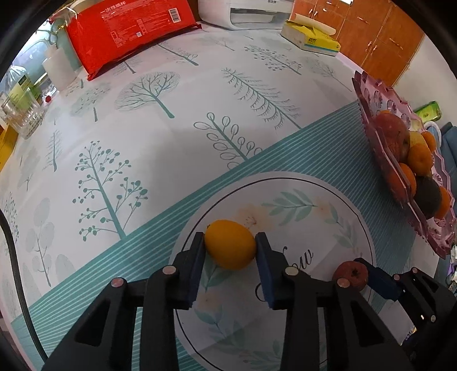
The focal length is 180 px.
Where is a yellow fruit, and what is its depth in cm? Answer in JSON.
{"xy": [230, 247], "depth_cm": 10.3}
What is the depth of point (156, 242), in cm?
12.6
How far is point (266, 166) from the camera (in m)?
0.16
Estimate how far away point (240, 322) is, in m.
0.11
